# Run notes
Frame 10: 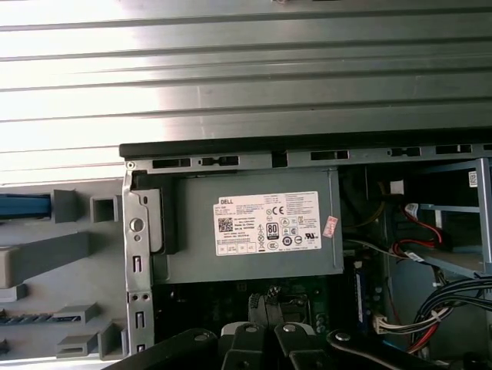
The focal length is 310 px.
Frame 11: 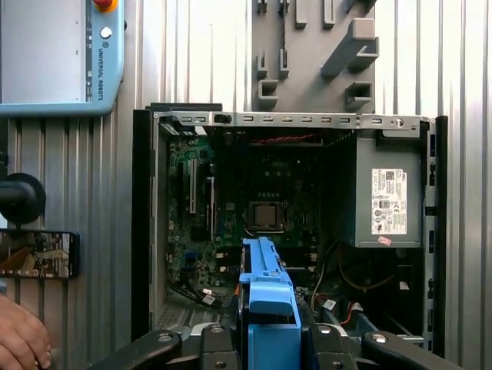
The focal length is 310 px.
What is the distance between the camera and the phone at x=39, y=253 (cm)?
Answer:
48.9cm
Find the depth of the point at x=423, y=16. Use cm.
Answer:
51.9cm
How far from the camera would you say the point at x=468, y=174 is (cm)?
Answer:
51.9cm
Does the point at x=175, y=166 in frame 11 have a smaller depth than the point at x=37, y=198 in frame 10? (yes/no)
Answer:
No
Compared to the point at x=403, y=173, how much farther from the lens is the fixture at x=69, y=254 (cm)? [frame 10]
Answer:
9.5cm
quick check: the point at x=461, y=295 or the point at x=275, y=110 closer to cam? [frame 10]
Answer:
The point at x=461, y=295
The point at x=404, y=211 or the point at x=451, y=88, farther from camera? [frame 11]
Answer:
The point at x=451, y=88
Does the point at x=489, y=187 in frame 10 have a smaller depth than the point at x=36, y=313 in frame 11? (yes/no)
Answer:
Yes
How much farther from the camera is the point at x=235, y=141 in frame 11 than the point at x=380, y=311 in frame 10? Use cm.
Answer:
13.1cm
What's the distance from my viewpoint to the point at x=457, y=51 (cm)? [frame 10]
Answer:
39.0cm
